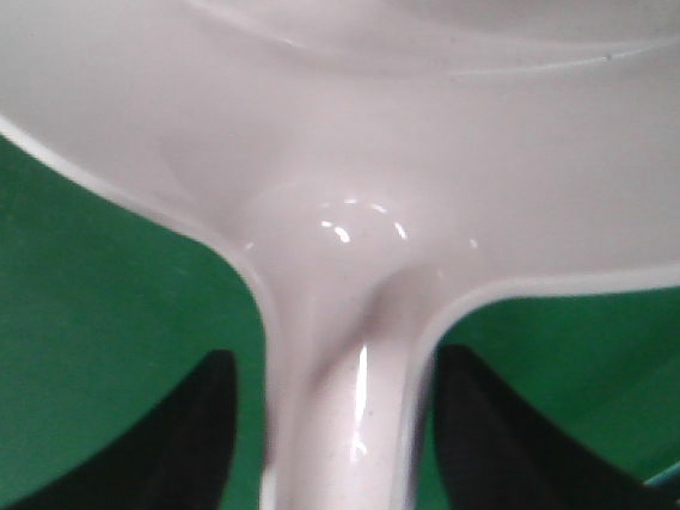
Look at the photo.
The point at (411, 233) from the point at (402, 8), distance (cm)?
~5.1 cm
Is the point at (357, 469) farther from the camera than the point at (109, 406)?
Nope.
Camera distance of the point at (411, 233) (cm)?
I'd say 12.1 cm.
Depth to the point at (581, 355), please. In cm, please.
Estimated at 18.0 cm.
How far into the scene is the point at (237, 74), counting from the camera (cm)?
13.2 cm, roughly.
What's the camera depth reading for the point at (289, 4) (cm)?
About 13.3 cm from the camera.
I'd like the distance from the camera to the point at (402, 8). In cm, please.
13.0 cm, roughly.
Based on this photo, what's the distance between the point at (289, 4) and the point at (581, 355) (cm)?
I'd say 13.0 cm.
